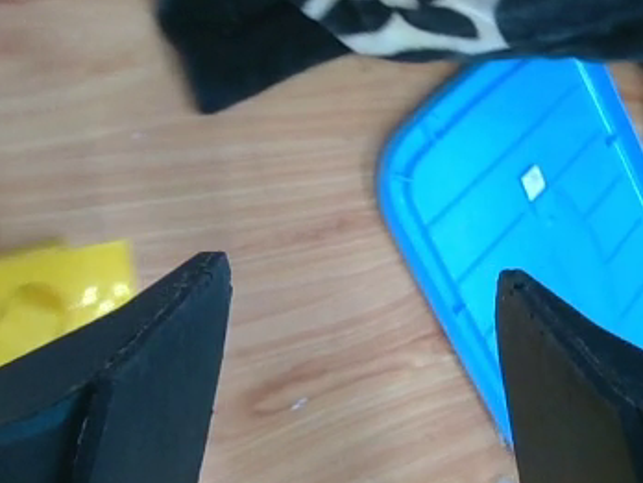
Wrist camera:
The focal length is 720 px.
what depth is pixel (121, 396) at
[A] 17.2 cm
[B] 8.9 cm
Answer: [B]
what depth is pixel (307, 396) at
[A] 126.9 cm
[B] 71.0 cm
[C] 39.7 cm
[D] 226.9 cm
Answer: [C]
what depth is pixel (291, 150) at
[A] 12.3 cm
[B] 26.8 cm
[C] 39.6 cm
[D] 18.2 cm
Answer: [C]
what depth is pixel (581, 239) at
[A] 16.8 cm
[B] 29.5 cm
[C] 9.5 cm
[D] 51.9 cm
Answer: [D]
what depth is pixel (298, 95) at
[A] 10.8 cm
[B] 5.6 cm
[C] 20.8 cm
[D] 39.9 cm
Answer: [D]
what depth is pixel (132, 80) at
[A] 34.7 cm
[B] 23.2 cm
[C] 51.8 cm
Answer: [A]
